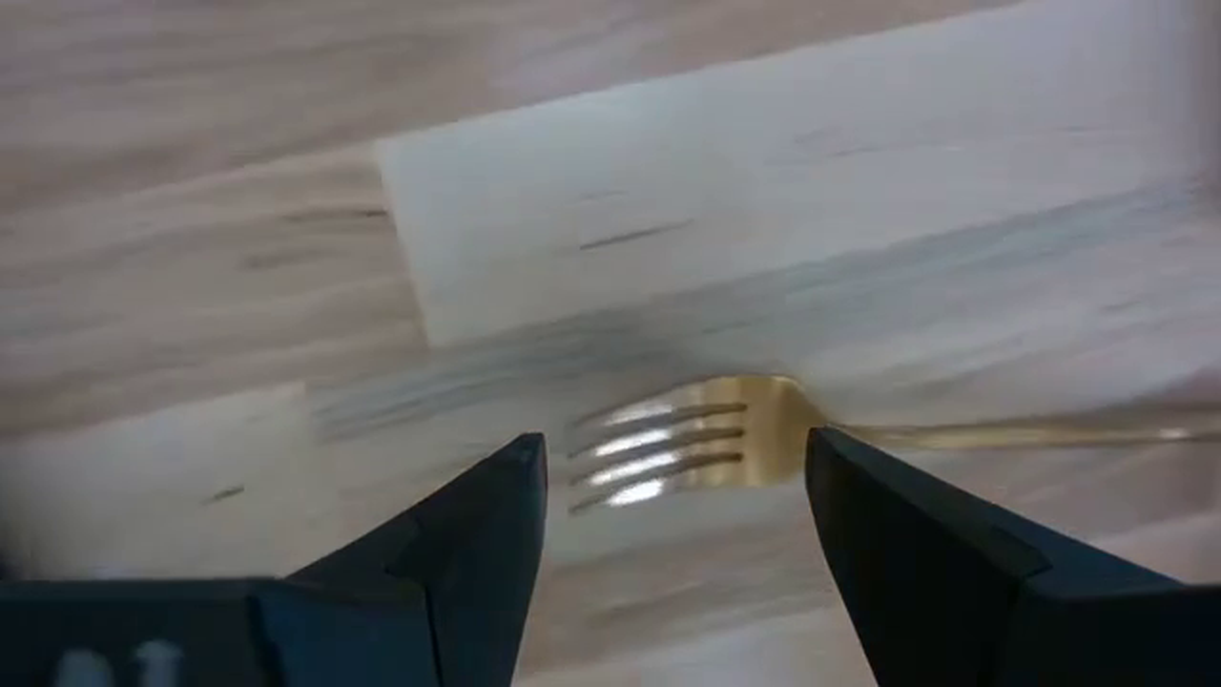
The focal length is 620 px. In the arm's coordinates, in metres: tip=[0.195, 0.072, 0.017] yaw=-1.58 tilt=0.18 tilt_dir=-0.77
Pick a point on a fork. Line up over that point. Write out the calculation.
Fork: pixel (691, 445)
Going straight down, the gripper lands at: (645, 407)
Gap right in the picture: about 0.010 m
Gap up in the picture: about -0.009 m
Picture right, in the arm's axes = (cos(yaw), sin(yaw)) = (cos(-1.58), sin(-1.58)) = (-0.009, -1.000)
Picture up, in the arm's axes = (-sin(yaw), cos(yaw)) = (1.000, -0.009)
Move = gap right * picture right + gap up * picture up = 0.010 * (-0.009, -1.000) + (-0.009) * (1.000, -0.009) = (-0.009, -0.010) m
Target = tip + move = (0.195, 0.072) + (-0.009, -0.010) = (0.186, 0.062) m
Distance to move = sqrt((-0.009)^2 + (-0.010)^2) = 0.013 m
Already lined up (within 0.02 m)? 0.013 < 0.02, so yes
